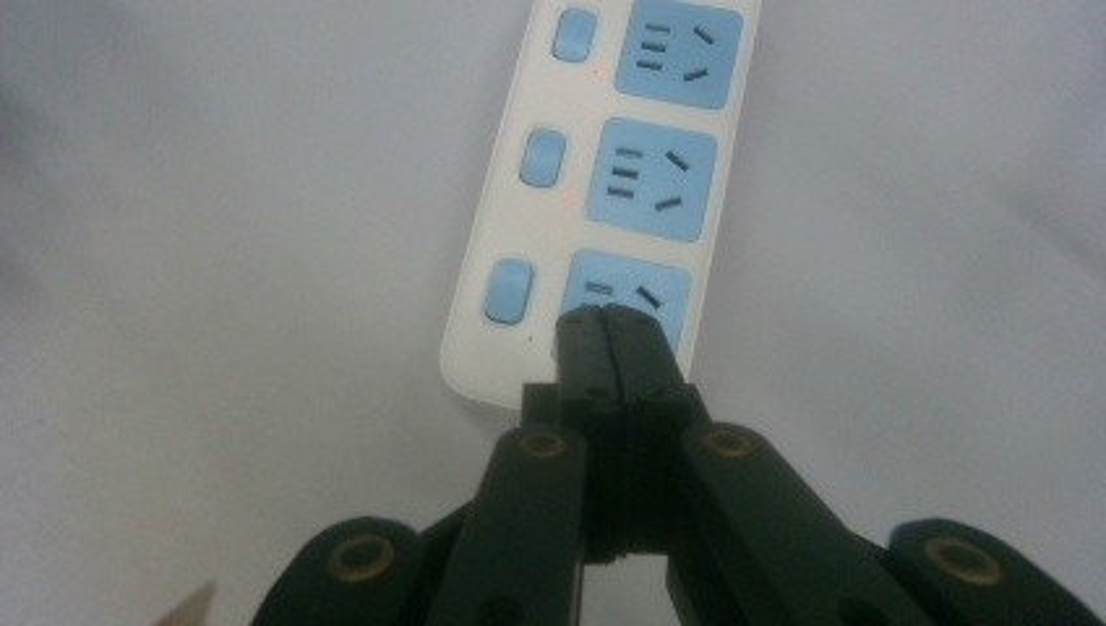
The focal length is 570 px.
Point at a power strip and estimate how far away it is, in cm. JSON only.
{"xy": [603, 186], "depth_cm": 17.0}
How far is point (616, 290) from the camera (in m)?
0.164
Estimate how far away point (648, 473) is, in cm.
8.3
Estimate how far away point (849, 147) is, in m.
0.197
